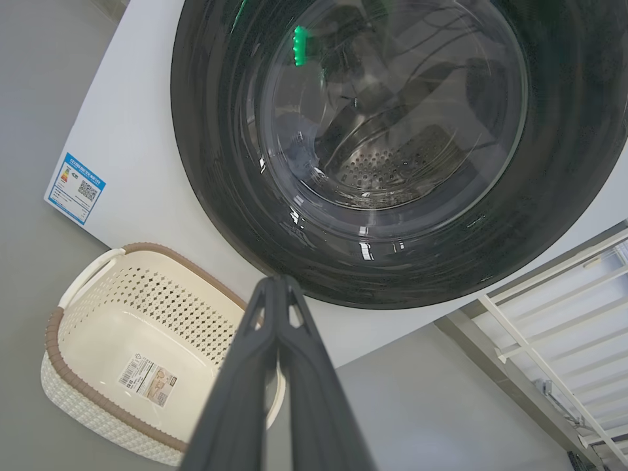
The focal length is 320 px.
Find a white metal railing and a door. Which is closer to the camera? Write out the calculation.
White metal railing: pixel (601, 314), depth ≈ 119.9 cm
Door: pixel (208, 163), depth ≈ 37.7 cm
Depths: 37.7 < 119.9
Closer: door
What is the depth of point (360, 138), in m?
0.391
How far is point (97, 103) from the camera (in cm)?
38.5
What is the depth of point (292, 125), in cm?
39.1
